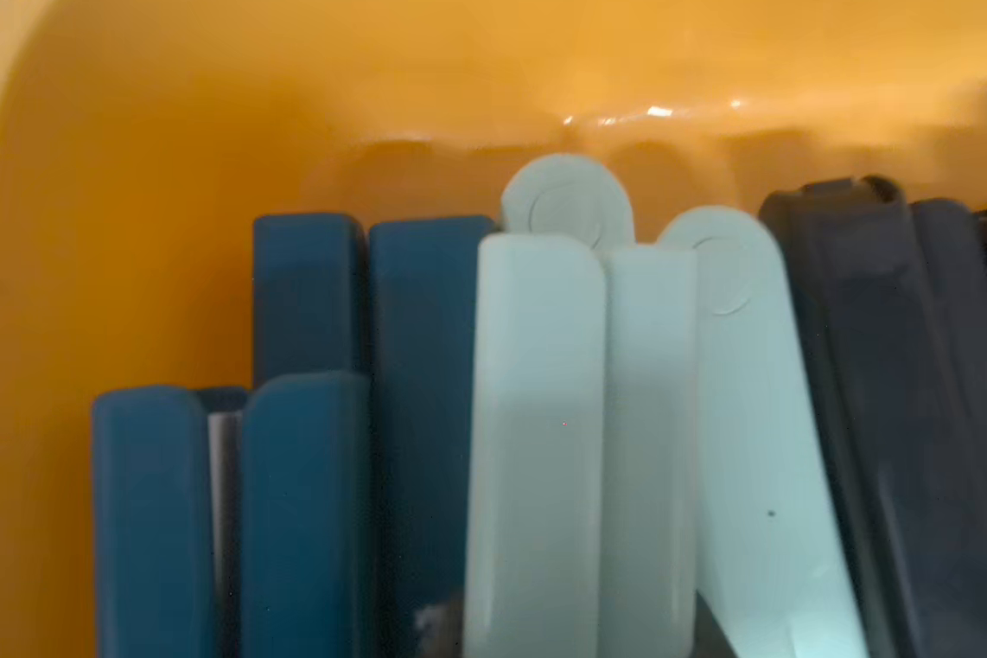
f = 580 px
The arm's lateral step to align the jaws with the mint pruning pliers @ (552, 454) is 0.1 inches to the left.
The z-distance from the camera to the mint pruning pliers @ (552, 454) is 2.9 inches.
